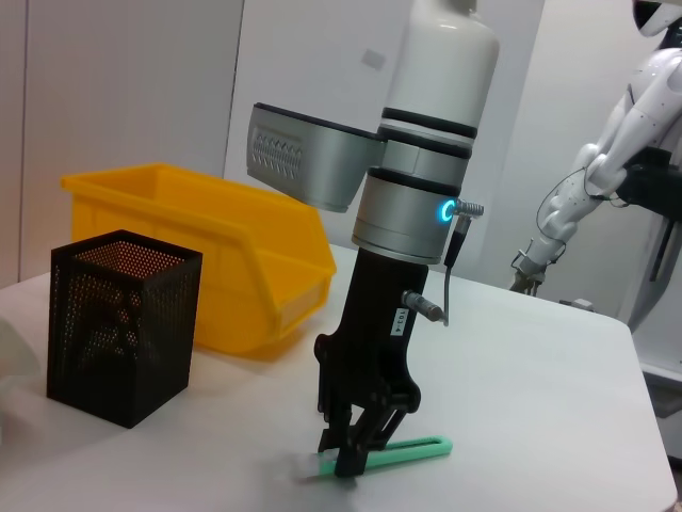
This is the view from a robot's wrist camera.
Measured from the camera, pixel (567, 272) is 262 centimetres away.
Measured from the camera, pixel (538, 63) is 245 centimetres away.
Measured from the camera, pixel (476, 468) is 46 centimetres away.
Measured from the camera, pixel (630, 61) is 235 centimetres away.
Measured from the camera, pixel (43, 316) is 57 centimetres away.
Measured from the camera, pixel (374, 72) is 88 centimetres away.
